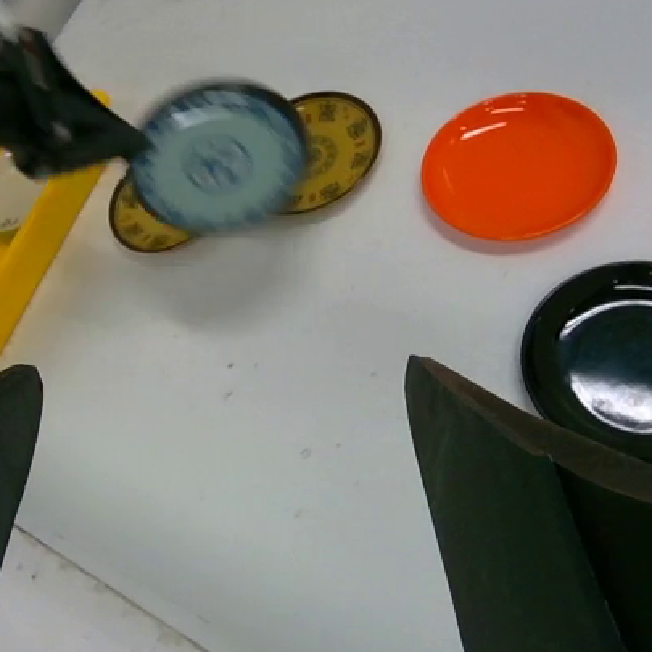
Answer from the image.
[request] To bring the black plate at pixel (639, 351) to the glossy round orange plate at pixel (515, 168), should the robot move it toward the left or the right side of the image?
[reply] left
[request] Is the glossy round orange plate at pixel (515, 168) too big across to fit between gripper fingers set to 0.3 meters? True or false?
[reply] false
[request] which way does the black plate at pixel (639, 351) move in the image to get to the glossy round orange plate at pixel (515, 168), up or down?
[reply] up
